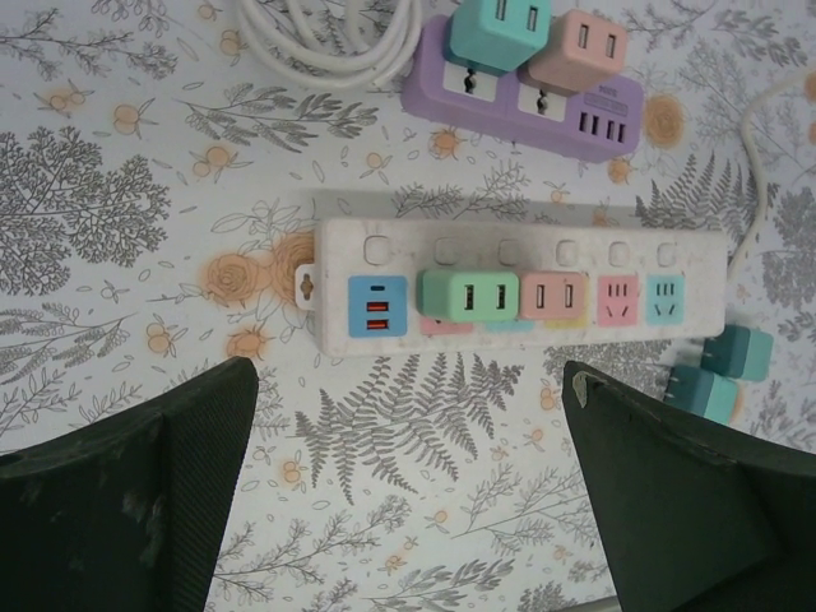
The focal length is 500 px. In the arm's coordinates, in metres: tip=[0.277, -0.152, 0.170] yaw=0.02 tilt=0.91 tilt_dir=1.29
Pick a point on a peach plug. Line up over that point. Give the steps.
Peach plug: pixel (578, 49)
Spot straight below the gripper: (322, 338)
Gap right in the image ≈ 0.123 m
Gap up in the image ≈ 0.152 m
Image right, in the arm's axes = (cos(yaw), sin(yaw)) = (cos(0.02), sin(0.02)) = (1.000, 0.020)
Image up, in the arm's axes = (-sin(yaw), cos(yaw)) = (-0.020, 1.000)
Move = gap right × image right + gap up × image up = 0.123 × (1.000, 0.020) + 0.152 × (-0.020, 1.000) = (0.120, 0.154) m
Goal = tip + move = (0.277, -0.152) + (0.120, 0.154) = (0.397, 0.002) m
Length of the move = √(0.120² + 0.154²) = 0.195 m
Already lined up (within 0.02 m)? 0.195 ≥ 0.02, so no
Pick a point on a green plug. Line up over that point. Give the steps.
Green plug: pixel (468, 296)
Spot straight below the gripper: (322, 338)
Gap right in the image ≈ 0.064 m
Gap up in the image ≈ 0.023 m
Image right, in the arm's axes = (cos(yaw), sin(yaw)) = (cos(0.02), sin(0.02)) = (1.000, 0.020)
Image up, in the arm's axes = (-sin(yaw), cos(yaw)) = (-0.020, 1.000)
Move = gap right × image right + gap up × image up = 0.064 × (1.000, 0.020) + 0.023 × (-0.020, 1.000) = (0.064, 0.024) m
Goal = tip + move = (0.277, -0.152) + (0.064, 0.024) = (0.341, -0.128) m
Length of the move = √(0.064² + 0.024²) = 0.068 m
Already lined up (within 0.02 m)? 0.068 ≥ 0.02, so no
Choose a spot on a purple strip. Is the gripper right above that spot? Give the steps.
Purple strip: pixel (427, 89)
Spot straight below the gripper: (322, 338)
Gap right in the image ≈ 0.058 m
Gap up in the image ≈ 0.139 m
Image right, in the arm's axes = (cos(yaw), sin(yaw)) = (cos(0.02), sin(0.02)) = (1.000, 0.020)
Image up, in the arm's axes = (-sin(yaw), cos(yaw)) = (-0.020, 1.000)
Move = gap right × image right + gap up × image up = 0.058 × (1.000, 0.020) + 0.139 × (-0.020, 1.000) = (0.055, 0.140) m
Goal = tip + move = (0.277, -0.152) + (0.055, 0.140) = (0.332, -0.012) m
Length of the move = √(0.055² + 0.140²) = 0.150 m
Lined up (within 0.02 m)? 0.150 ≥ 0.02, so no
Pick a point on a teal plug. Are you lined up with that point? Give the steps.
Teal plug: pixel (500, 28)
Spot straight below the gripper: (322, 338)
Gap right in the image ≈ 0.077 m
Gap up in the image ≈ 0.153 m
Image right, in the arm's axes = (cos(yaw), sin(yaw)) = (cos(0.02), sin(0.02)) = (1.000, 0.020)
Image up, in the arm's axes = (-sin(yaw), cos(yaw)) = (-0.020, 1.000)
Move = gap right × image right + gap up × image up = 0.077 × (1.000, 0.020) + 0.153 × (-0.020, 1.000) = (0.074, 0.155) m
Goal = tip + move = (0.277, -0.152) + (0.074, 0.155) = (0.351, 0.003) m
Length of the move = √(0.074² + 0.155²) = 0.172 m
Lined up (within 0.02 m)? 0.172 ≥ 0.02, so no
